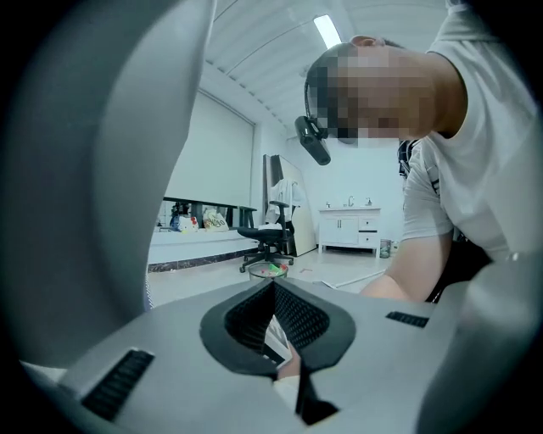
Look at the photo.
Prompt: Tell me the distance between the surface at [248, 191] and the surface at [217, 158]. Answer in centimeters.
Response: 80.5 cm

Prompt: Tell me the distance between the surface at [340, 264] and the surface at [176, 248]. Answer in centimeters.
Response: 198.6 cm

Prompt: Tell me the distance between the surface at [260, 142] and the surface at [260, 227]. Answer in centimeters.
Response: 176.5 cm

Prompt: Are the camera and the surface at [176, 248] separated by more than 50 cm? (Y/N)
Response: Y

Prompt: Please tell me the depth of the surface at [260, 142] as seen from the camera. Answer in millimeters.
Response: 2328 mm

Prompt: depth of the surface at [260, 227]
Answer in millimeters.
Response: 1611 mm

